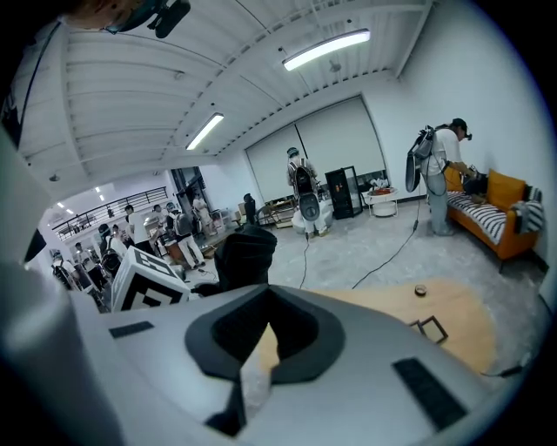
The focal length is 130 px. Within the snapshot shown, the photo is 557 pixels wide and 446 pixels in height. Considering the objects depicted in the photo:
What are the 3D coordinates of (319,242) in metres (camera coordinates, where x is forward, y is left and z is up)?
(2.029, -0.762, -0.322)

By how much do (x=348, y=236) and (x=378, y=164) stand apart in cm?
199.8

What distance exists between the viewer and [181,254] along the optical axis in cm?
253.9

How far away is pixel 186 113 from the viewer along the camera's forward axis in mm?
1606

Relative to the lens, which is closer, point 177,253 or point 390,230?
point 390,230

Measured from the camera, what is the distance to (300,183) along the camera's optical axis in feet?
6.334

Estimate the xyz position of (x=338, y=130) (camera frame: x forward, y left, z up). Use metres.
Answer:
(2.452, -1.519, 2.109)

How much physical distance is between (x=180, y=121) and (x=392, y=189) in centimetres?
394.1

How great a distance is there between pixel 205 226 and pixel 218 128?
2.995 m

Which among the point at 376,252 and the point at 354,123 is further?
the point at 354,123

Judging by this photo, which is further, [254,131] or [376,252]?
[254,131]

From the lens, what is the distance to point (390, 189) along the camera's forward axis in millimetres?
1803

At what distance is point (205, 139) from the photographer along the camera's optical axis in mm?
2701

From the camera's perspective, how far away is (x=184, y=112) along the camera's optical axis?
61.64 inches

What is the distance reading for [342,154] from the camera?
2630 mm

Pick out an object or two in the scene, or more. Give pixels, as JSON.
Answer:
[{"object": "umbrella", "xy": [244, 257]}]

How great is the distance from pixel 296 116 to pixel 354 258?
316.2 centimetres

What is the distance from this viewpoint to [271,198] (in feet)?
12.634
